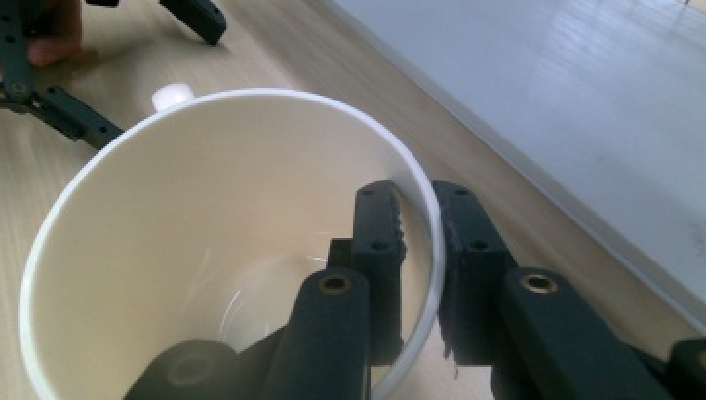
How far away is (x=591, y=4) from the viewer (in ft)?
0.79

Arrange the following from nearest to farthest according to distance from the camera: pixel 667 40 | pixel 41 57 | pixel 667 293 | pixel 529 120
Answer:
pixel 667 293, pixel 529 120, pixel 667 40, pixel 41 57

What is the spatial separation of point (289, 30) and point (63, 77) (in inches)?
5.71

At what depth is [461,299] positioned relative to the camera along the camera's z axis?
0.245 feet

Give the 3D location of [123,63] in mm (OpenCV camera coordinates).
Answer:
(-146, -87, 275)

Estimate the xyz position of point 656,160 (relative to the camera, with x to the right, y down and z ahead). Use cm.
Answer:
(13.1, -1.7, 17.5)

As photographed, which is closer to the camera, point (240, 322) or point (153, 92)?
point (240, 322)

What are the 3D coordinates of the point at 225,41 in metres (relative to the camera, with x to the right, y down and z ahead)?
(-0.083, -0.103, 0.279)

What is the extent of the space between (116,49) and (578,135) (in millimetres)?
285

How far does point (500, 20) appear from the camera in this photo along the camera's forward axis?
9.47 inches

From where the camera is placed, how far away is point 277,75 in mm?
254

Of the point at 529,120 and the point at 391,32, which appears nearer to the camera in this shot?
the point at 529,120

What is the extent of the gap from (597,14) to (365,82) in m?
0.14

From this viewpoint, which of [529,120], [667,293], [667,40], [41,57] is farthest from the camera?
[41,57]

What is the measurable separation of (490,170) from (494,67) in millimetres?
60

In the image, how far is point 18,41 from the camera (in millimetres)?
201

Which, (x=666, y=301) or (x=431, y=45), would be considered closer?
(x=666, y=301)

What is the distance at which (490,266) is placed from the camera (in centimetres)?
7.2

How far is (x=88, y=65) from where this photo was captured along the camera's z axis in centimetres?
27.7

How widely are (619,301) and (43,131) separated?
0.987 feet

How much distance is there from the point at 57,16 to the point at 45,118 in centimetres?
9.1

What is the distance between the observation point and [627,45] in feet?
0.71

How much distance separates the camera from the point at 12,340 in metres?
0.18
